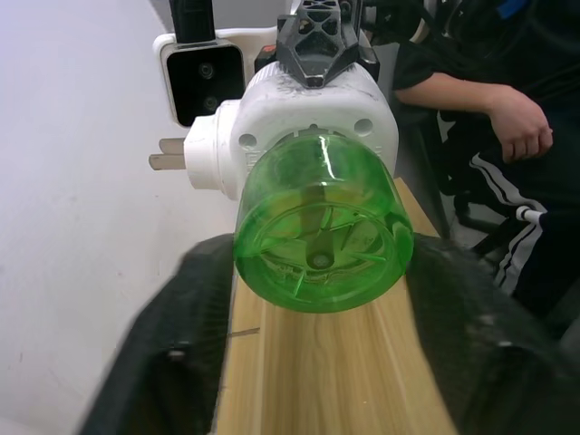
- Which is closer: the green liquid bottle at [317, 222], pixel [332, 84]?
= green liquid bottle at [317, 222]
- Estimate the distance from the camera to pixel [305, 235]. Answer in meters. A rough figure will do. Leave out the unit.
= 0.09
- Pixel [521, 256] — depth, in meters? A rough figure will do. Leave out the unit.
= 0.78
- I'm checking: pixel [63, 297] further than 0.5 m from the camera?
= no
- Nearer to camera: pixel [179, 292], or pixel [159, 225]?
= pixel [179, 292]
- Pixel [144, 329] and the green liquid bottle at [317, 222]: distance, in meters? A rough figure will do. Leave out the unit.
= 0.04
- In the actual world, pixel [332, 84] is how far from pixel [521, 256], in meters? A rough figure will do. Leave out the unit.
= 0.85
